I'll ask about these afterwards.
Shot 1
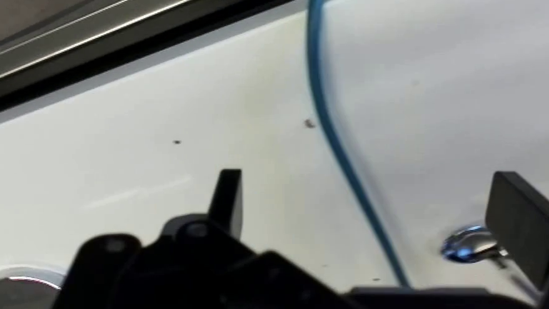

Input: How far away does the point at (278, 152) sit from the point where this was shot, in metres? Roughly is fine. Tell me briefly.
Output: Estimated at 0.34 m.
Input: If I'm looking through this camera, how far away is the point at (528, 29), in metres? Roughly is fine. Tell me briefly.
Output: The point at (528, 29) sits about 0.28 m away.
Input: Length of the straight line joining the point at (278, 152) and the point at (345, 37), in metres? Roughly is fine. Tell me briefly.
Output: Just about 0.10 m.
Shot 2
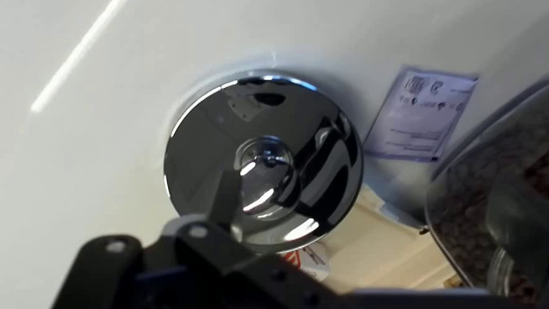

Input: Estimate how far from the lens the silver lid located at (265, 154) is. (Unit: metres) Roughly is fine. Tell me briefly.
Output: 0.30 m or so.
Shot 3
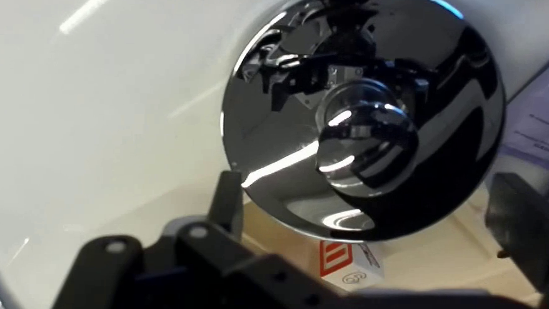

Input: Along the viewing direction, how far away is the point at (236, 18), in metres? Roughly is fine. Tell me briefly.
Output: Somewhere near 0.21 m.
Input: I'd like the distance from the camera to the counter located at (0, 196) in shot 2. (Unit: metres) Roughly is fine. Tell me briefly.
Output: It's roughly 0.32 m from the lens.
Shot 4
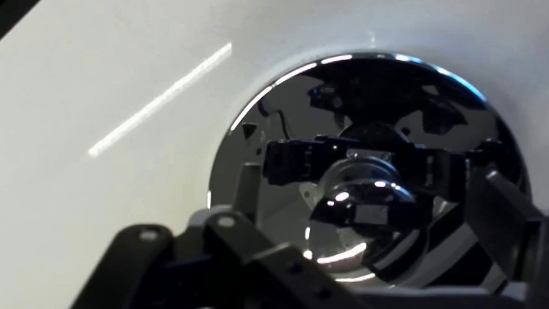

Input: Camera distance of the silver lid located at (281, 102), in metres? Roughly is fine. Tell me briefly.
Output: It's 0.19 m away.
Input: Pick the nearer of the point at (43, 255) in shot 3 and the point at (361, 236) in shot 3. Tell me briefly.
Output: The point at (361, 236) in shot 3, I think.
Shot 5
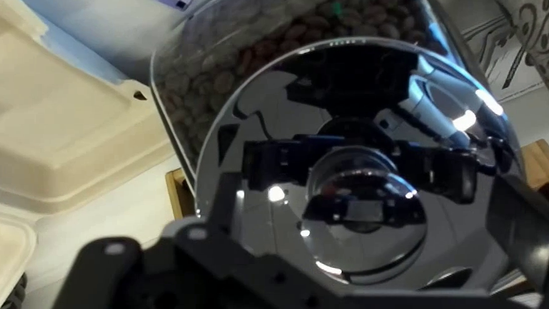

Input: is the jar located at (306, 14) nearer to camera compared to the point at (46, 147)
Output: yes
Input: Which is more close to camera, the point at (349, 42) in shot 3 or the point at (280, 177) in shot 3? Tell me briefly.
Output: The point at (349, 42) in shot 3 is closer to the camera.
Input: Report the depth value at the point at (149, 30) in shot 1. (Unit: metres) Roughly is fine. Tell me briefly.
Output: Close to 0.35 m.
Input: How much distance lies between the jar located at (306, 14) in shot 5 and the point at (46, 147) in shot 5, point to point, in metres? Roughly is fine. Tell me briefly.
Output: Somewhere around 0.22 m.
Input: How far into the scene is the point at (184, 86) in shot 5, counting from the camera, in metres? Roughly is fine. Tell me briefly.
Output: Depth: 0.21 m.
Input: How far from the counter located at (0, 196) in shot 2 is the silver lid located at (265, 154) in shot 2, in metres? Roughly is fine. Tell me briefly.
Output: About 0.19 m apart.
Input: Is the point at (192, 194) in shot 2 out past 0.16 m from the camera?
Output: yes
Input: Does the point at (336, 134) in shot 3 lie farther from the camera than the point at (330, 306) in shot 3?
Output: yes
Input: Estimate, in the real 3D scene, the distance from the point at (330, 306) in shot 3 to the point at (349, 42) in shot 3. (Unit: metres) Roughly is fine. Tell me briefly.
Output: Roughly 0.14 m.
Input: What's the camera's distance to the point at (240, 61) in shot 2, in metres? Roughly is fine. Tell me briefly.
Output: Its depth is about 0.28 m.
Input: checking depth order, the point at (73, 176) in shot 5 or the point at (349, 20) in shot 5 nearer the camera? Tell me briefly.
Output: The point at (349, 20) in shot 5 sits closer.
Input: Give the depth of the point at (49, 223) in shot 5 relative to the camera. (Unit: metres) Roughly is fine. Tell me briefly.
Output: 0.42 m.
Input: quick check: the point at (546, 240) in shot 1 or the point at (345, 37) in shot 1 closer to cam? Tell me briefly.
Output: The point at (546, 240) in shot 1 is nearer the lens.
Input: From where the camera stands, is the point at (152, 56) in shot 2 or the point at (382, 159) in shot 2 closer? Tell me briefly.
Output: Pretty sure it's the point at (152, 56) in shot 2.
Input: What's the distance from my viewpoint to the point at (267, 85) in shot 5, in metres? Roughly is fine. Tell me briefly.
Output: Roughly 0.18 m from the viewpoint.
